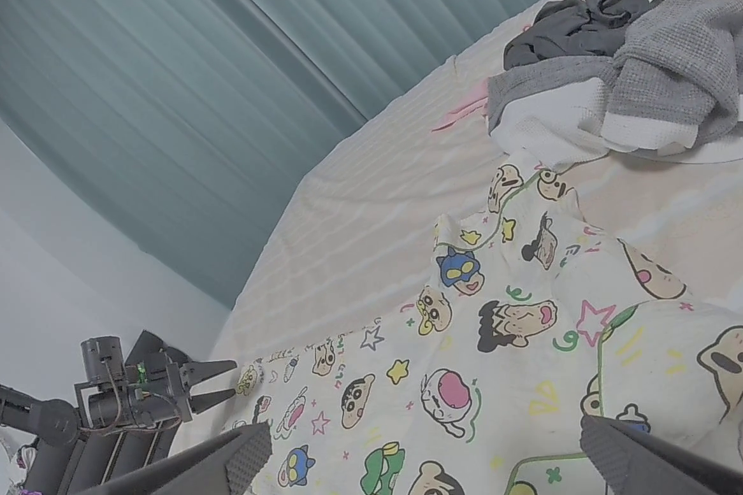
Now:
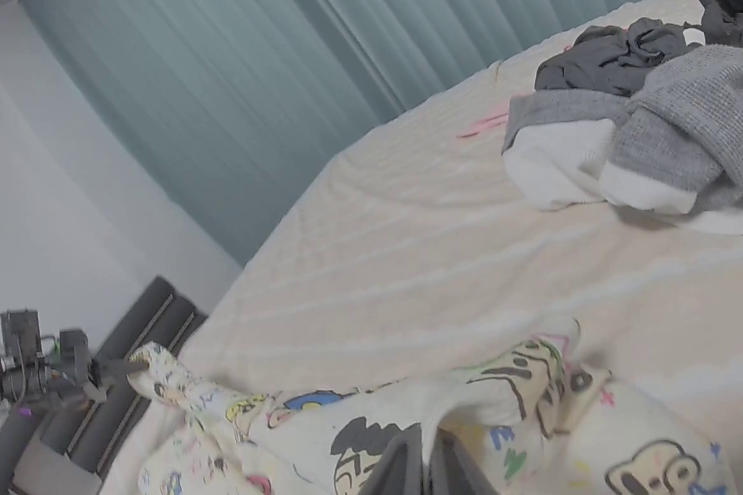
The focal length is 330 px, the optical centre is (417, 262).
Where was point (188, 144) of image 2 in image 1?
[152, 191]
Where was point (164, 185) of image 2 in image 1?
[134, 237]
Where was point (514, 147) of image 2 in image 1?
[503, 123]
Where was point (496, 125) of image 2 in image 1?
[470, 112]
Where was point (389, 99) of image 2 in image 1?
[350, 112]
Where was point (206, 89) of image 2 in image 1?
[162, 132]
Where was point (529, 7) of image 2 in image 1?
[474, 1]
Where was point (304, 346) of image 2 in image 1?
[327, 361]
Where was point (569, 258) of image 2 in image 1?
[589, 212]
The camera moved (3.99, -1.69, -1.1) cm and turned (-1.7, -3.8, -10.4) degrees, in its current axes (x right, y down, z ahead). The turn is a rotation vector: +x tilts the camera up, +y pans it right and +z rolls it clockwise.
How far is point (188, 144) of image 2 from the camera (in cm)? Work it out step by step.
Same point in image 1: (152, 191)
Lens distortion: too large to triangulate
Depth ~ 167.2 cm
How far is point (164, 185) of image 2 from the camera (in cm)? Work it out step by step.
Same point in image 1: (134, 237)
Lens distortion: too large to triangulate
Depth ~ 185.4 cm
